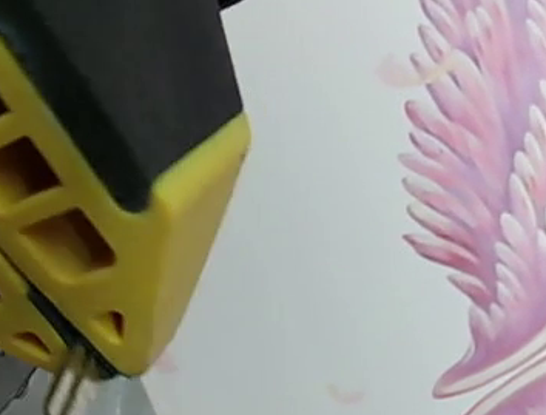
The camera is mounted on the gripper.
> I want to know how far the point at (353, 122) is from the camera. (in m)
Looks like 0.673 meters.
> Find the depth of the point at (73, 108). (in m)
0.065 meters.
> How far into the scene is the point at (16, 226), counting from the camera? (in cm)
Its depth is about 7.7 centimeters.
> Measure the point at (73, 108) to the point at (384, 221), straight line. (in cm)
Best guess: 58.8 centimeters.
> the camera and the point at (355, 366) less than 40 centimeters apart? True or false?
False.
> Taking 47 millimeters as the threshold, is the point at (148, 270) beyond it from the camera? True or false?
True.
